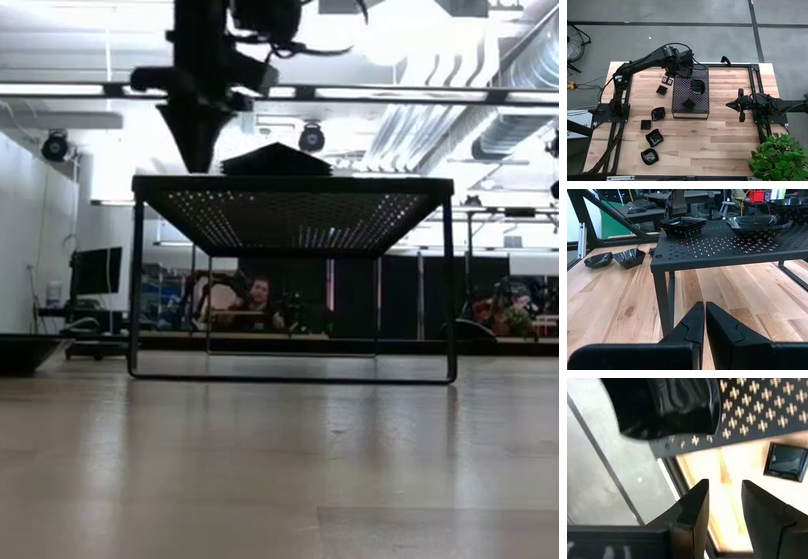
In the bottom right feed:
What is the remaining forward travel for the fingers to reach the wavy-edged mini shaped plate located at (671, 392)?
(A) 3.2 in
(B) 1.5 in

A

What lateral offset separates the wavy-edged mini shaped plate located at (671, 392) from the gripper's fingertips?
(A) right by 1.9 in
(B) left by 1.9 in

B

